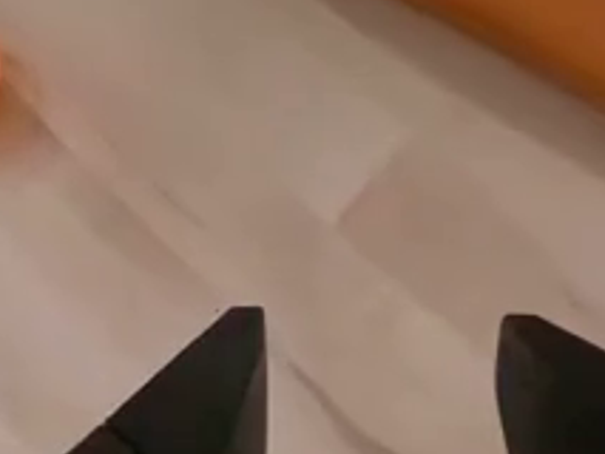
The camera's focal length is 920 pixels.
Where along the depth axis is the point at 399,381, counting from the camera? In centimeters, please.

The point at 399,381 sits about 33.1 centimeters away.

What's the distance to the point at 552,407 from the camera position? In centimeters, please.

Its depth is about 9.1 centimeters.

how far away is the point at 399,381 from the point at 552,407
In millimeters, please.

It's about 243 millimeters.

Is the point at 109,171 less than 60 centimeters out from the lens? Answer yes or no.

Yes.

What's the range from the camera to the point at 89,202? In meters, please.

The depth is 0.365 meters.

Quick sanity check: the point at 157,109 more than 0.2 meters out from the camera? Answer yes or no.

Yes.

